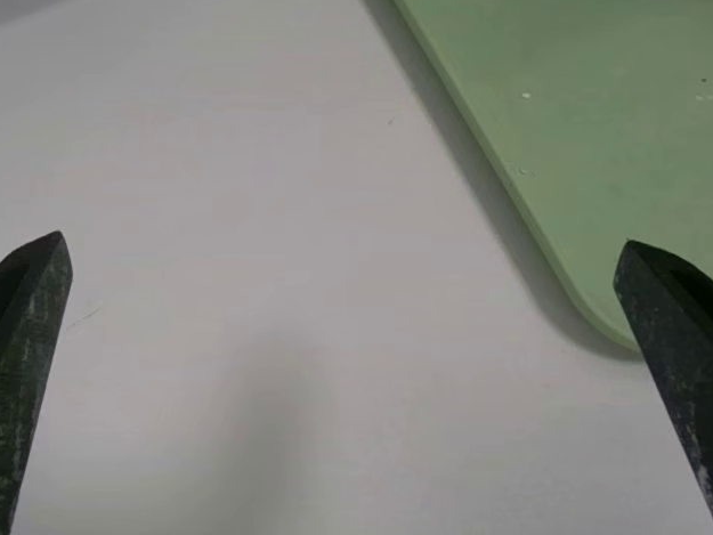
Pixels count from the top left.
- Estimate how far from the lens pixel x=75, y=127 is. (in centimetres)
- 26.0cm.
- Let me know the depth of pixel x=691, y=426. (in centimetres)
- 10.6cm.
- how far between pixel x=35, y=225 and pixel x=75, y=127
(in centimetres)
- 4.0cm.
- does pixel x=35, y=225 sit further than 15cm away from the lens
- Yep.
